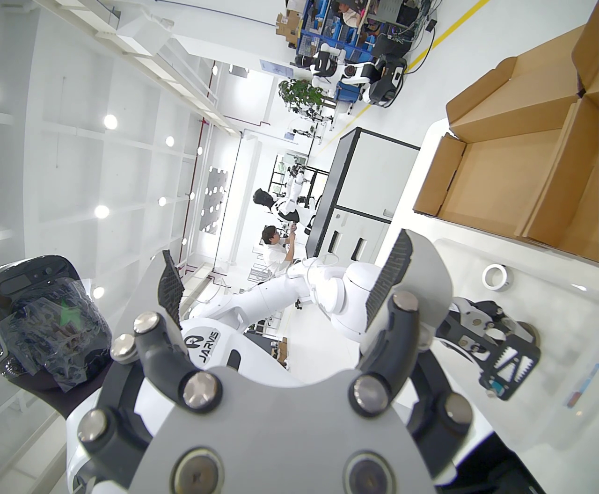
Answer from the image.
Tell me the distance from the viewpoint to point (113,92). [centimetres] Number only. 319
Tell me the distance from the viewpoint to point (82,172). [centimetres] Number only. 304
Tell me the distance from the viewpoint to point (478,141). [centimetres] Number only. 51
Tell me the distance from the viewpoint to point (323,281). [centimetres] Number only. 36
